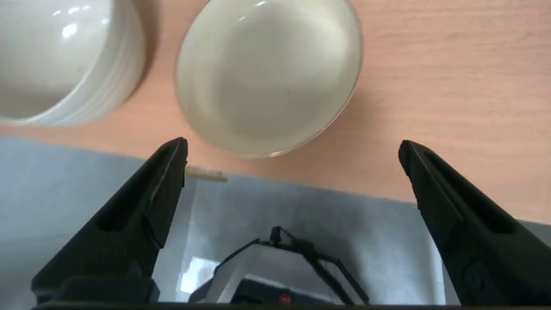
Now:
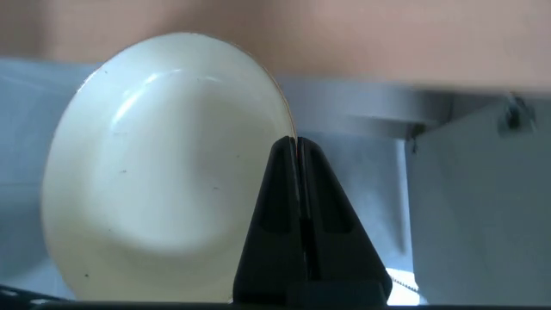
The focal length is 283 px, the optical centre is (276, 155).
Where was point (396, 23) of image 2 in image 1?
[470, 161]
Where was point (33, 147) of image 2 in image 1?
[64, 206]
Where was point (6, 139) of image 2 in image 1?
[41, 201]
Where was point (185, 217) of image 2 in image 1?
out of view
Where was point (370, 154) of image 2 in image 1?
[400, 211]
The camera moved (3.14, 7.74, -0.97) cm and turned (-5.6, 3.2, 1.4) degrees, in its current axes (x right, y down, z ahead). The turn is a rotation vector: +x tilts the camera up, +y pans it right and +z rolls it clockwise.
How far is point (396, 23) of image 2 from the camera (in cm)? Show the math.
Same point in image 1: (470, 161)
Lens distortion: small
Without the rotation = (470, 161) rotated by (5.6, -3.2, -1.4) degrees = (448, 129)
Parallax in y = 129 - 23 = 106 px
Pixels from centre = 129 - 155 = -26 px
Depth = (focal length * move down - pixels from centre * move ahead) / parallax = (283 * 7.74 - (-26) * (-0.97)) / 106 = (2190.42 - 25.22) / 106 = 2165.2 / 106 = 20.4 cm
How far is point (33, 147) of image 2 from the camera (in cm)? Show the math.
Same point in image 1: (64, 206)
Lens distortion: small
Without the rotation = (64, 206) rotated by (5.6, -3.2, -1.4) degrees = (43, 185)
Parallax in y = 185 - 147 = 38 px
Pixels from centre = 185 - 155 = 30 px
Depth = (focal length * move down - pixels from centre * move ahead) / parallax = (283 * 7.74 - 30 * (-0.97)) / 38 = (2190.42 - (-29.1)) / 38 = 2219.52 / 38 = 58.4 cm
